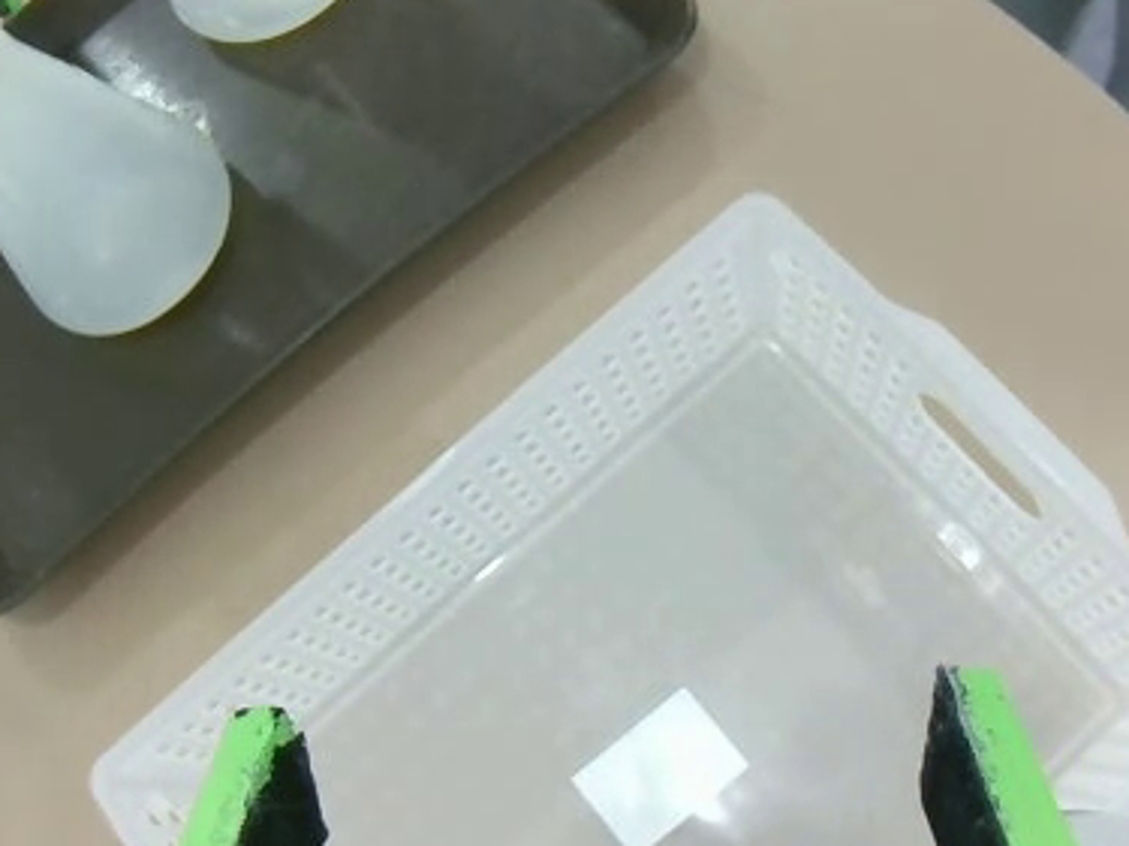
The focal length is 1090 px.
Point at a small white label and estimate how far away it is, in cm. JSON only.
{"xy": [669, 769], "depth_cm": 36.3}
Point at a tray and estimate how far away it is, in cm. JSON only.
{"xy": [489, 34], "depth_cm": 45.6}
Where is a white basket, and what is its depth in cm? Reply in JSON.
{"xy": [751, 371], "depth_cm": 39.6}
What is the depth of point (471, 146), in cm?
44.1
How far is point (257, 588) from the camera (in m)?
0.407
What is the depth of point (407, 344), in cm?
42.4
